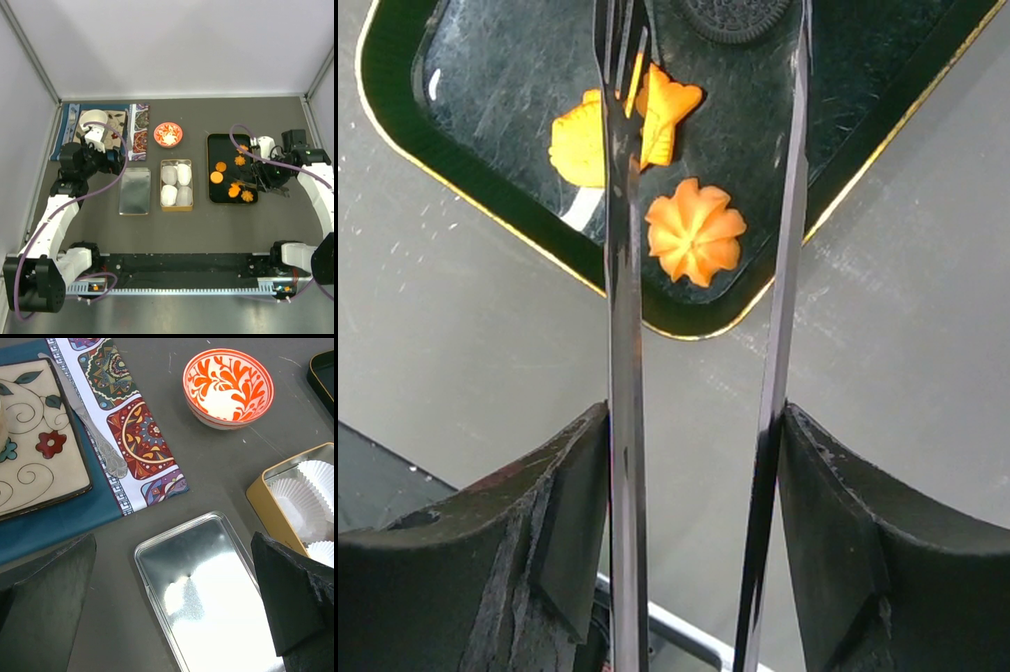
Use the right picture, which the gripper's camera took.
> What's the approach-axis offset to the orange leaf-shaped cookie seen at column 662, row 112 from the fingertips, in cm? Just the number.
12
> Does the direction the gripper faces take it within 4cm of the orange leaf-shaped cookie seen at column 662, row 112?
yes
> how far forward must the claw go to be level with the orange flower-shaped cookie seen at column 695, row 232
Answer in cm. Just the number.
10
